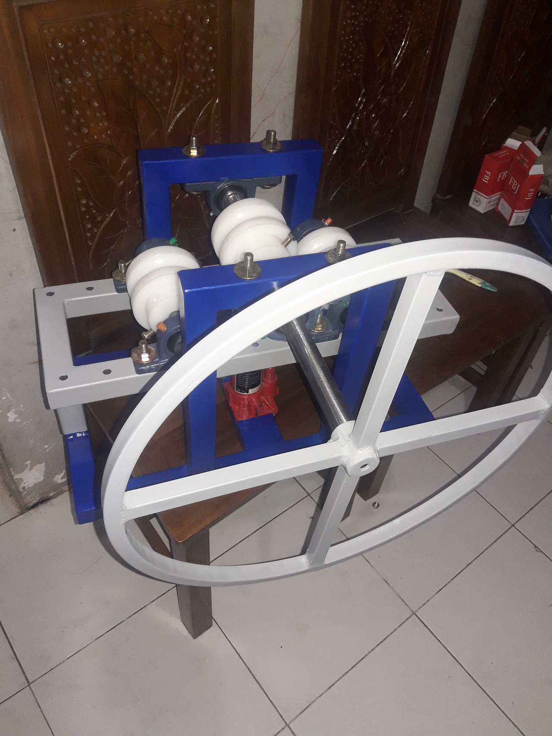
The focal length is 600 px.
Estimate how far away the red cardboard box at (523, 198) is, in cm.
181.2
